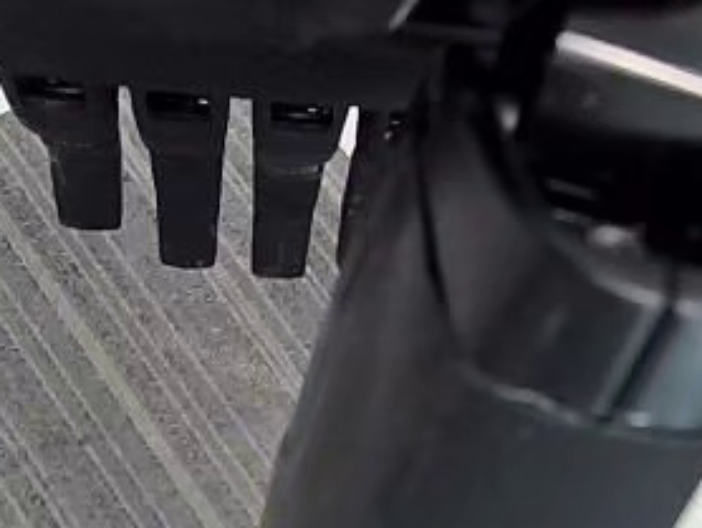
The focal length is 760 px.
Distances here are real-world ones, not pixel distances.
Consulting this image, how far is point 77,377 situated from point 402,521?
0.60 m

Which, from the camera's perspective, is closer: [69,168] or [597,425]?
[597,425]

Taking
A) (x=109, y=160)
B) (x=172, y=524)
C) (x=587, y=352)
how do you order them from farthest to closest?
(x=172, y=524), (x=109, y=160), (x=587, y=352)

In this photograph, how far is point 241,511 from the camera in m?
0.59

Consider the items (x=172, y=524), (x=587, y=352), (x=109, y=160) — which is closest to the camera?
(x=587, y=352)

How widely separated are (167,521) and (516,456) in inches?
22.85

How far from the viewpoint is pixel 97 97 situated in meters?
0.11

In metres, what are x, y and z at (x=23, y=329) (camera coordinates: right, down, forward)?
(-0.266, 0.053, 0.608)

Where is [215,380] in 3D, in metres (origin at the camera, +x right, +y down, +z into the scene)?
(-0.111, 0.095, 0.617)

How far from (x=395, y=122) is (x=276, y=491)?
0.120 feet

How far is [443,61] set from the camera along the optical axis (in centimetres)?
5.9

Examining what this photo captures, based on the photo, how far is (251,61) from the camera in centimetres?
7.6

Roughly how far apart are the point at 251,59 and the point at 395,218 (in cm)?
3.0

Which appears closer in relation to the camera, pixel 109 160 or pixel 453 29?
pixel 453 29

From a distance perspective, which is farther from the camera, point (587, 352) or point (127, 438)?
point (127, 438)

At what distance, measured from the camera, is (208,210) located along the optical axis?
0.552 feet

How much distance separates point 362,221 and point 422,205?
1.3 cm

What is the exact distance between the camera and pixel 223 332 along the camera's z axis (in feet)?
2.07

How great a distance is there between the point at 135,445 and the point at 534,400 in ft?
1.94

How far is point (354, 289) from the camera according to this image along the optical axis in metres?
0.06

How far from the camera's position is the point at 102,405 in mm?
598

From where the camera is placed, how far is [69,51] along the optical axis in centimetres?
7.2

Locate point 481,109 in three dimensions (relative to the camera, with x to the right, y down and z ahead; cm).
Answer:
(0.9, -1.0, 5.2)
